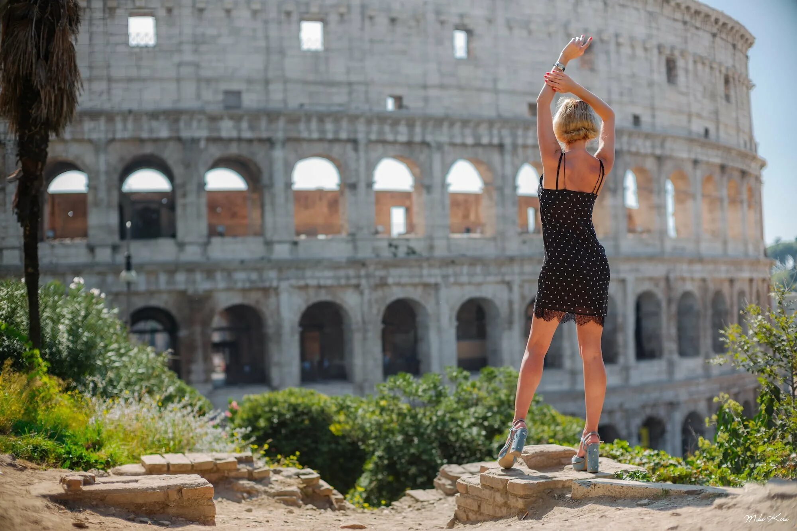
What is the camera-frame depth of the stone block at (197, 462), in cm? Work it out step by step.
Opposite edges: (185, 453), (213, 467)
True size across the view: about 33.3 cm
Size in pixels = sqrt((213 - 185)^2 + (467 - 453)^2) = 31 px
Focal length: about 830 px
Depth = focal length * true size / size in pixels = 830 * 33.3 / 31 = 891.6 cm
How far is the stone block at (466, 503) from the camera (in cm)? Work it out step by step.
Opposite edges: (455, 497), (480, 504)
True size across the view: about 21.8 cm
Size in pixels = sqrt((480 - 455)^2 + (504 - 497)^2) = 26 px
Depth = focal length * true size / size in pixels = 830 * 21.8 / 26 = 695.9 cm
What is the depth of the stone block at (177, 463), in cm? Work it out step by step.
Opposite edges: (163, 455), (191, 471)
True size across the view: about 32.7 cm
Size in pixels = sqrt((191 - 163)^2 + (471 - 455)^2) = 32 px
Depth = focal length * true size / size in pixels = 830 * 32.7 / 32 = 848.2 cm
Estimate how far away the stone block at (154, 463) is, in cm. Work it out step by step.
Opposite edges: (141, 463), (167, 463)
True size across the view: about 25.4 cm
Size in pixels = 167 - 141 = 26 px
Depth = focal length * true size / size in pixels = 830 * 25.4 / 26 = 810.8 cm
